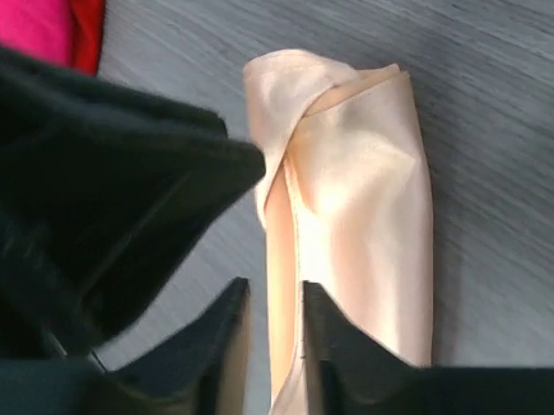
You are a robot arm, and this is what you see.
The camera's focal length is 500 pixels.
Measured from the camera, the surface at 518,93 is 16.8 centimeters away.
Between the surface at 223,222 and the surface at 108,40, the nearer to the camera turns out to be the surface at 223,222.
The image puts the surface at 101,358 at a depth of 39.8 centimeters.
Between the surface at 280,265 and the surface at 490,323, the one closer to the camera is the surface at 490,323.
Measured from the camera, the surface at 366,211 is 18.5 centimeters away.
